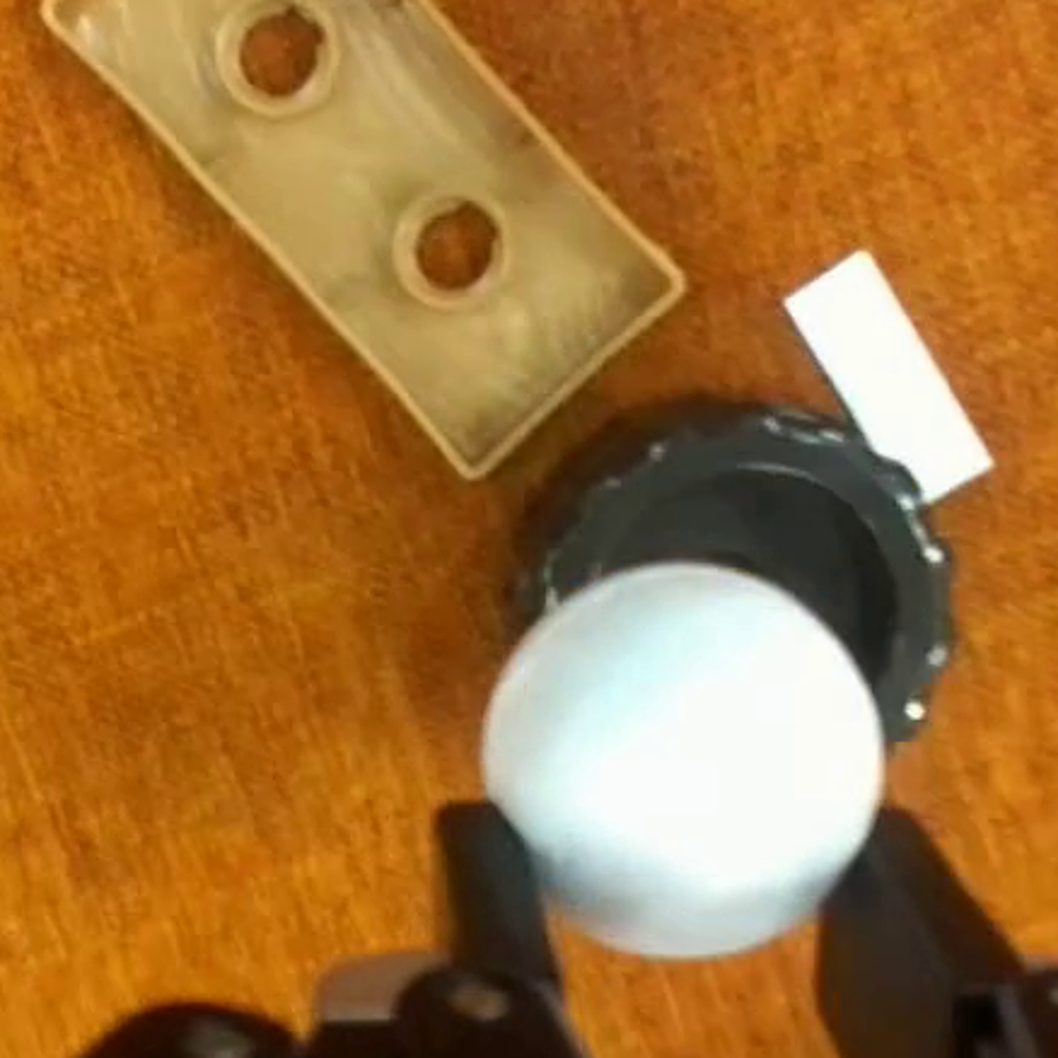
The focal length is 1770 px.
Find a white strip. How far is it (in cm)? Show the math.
Location: (890, 375)
Edges: (823, 273), (953, 491)
Span in pixels = √((953 - 823)² + (491 - 273)²) = 254 px
Real span ≈ 3.8 cm
Depth = focal length × real span / span in pixels = 1770 × 3.8 / 254 = 26.5 cm
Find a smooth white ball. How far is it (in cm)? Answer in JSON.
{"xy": [679, 766], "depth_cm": 15.5}
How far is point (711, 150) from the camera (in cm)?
25.5
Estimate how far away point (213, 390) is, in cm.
26.1
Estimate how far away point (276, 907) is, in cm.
27.8
